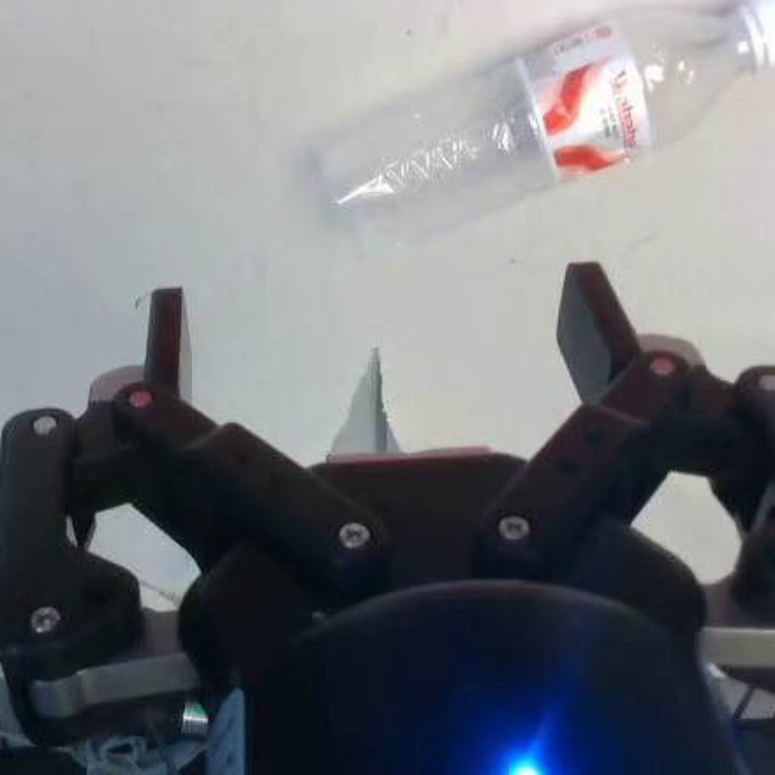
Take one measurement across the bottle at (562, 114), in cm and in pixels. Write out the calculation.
Physical size ≈ 6.8 cm
Opposite edges: (536, 49), (586, 172)
Size in pixels = √((586 - 536)² + (172 - 49)²) = 133 px
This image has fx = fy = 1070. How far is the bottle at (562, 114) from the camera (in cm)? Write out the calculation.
Depth = focal length × physical size / size in pixels = 1070 × 6.8 / 133 = 54.7 cm
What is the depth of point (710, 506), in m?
0.812
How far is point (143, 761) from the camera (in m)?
1.047
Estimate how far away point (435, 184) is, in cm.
60.7
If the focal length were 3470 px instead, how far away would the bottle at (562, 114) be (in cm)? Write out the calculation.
Depth = focal length × physical size / size in pixels = 3470 × 6.8 / 133 = 177.4 cm
